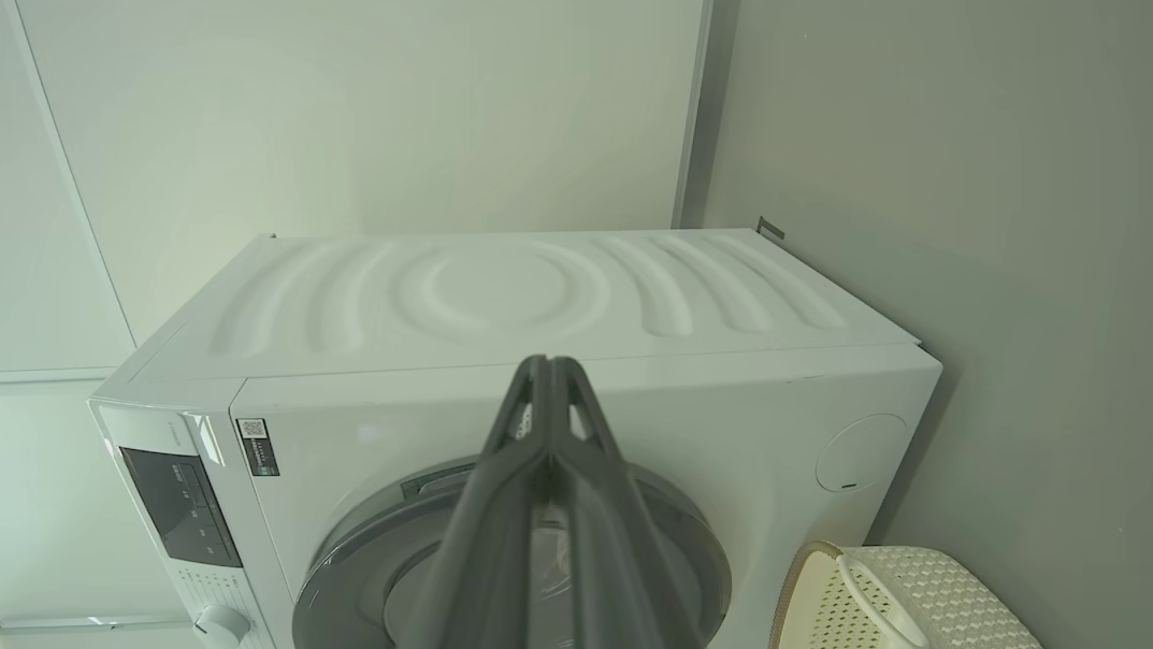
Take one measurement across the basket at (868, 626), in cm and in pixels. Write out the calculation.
Actual size ≈ 22.5 cm
Endpoints: (774, 626), (1024, 626)
Size in pixels = 1024 − 774 = 250 px
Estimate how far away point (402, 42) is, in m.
0.832
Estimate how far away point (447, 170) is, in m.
0.929
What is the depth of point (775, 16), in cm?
77.4
